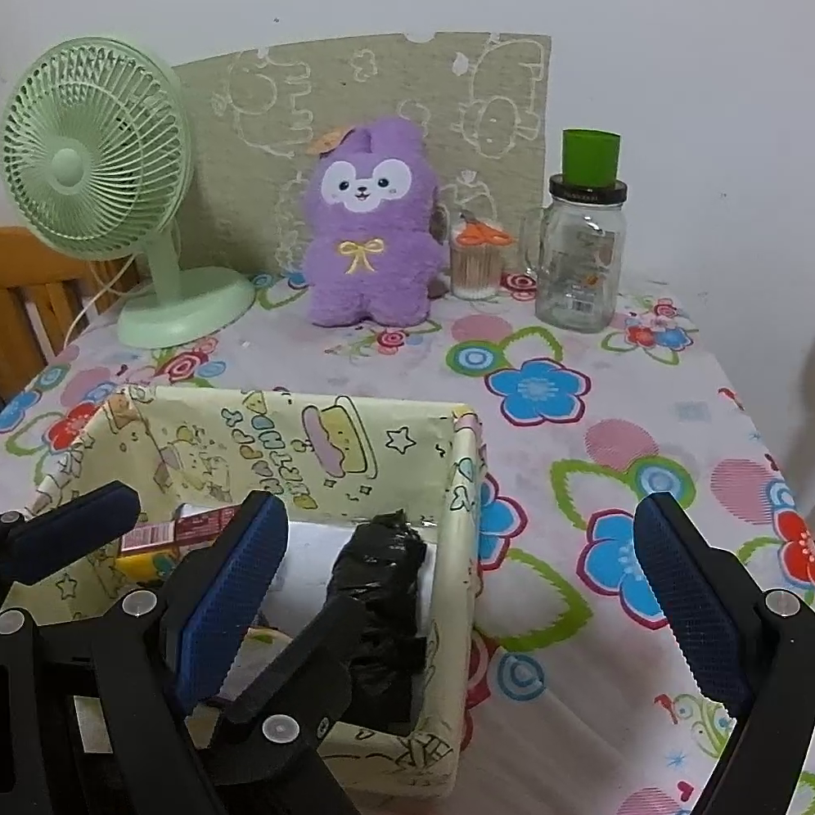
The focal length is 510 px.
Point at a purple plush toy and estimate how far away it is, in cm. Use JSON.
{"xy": [374, 254], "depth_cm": 45.7}
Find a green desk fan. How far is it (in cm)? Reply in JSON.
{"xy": [96, 132], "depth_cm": 30.4}
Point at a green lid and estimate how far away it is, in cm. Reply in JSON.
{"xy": [587, 151], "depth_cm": 39.6}
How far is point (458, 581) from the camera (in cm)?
15.0
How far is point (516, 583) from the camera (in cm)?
25.2
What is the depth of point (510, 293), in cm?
54.3
